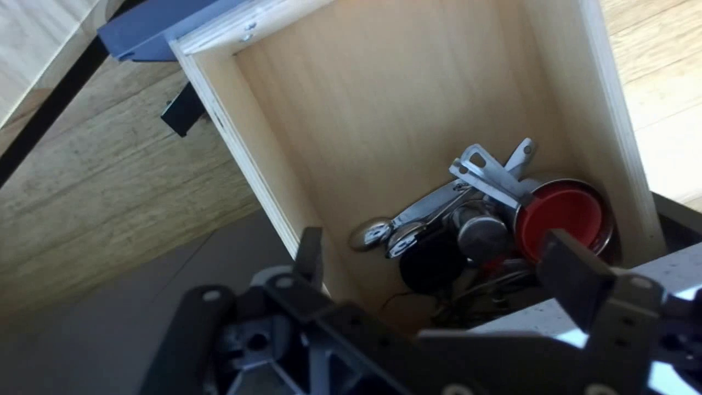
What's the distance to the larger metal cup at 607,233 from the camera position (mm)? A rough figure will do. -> 348 millimetres
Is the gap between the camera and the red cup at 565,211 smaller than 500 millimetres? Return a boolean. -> True
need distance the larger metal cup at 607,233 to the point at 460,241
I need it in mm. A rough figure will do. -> 124 millimetres
